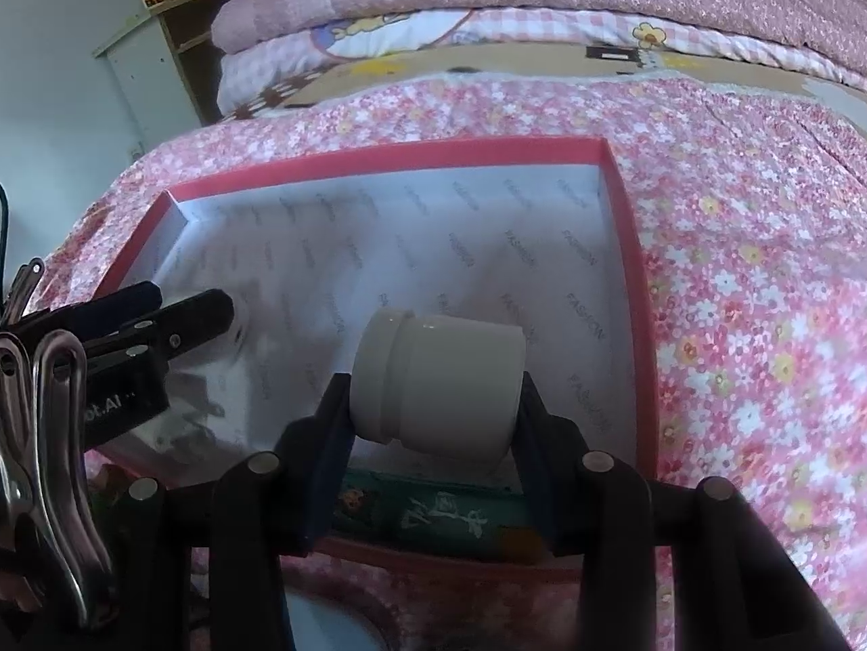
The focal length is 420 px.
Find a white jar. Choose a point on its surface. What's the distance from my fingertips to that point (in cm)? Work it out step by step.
Where the fingertips would meet: at (438, 392), depth ~ 12.9 cm
White jar: at (440, 384), depth ~ 10.0 cm
Ahead = object depth - fingertip depth = 10.0 - 12.9 = -2.9 cm
Right of the fingertips ~ 0.0 cm
Down from the fingertips ~ -1.0 cm
Straight-line distance = sqrt(ahead**2 + right**2 + down**2) = sqrt((-2.9)**2 + 0.0**2 + (-1.0)**2) = 3.1 cm
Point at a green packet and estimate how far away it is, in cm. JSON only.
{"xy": [434, 513], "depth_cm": 11.2}
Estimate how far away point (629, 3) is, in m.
0.434
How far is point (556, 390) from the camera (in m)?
0.139
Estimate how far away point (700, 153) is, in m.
0.243
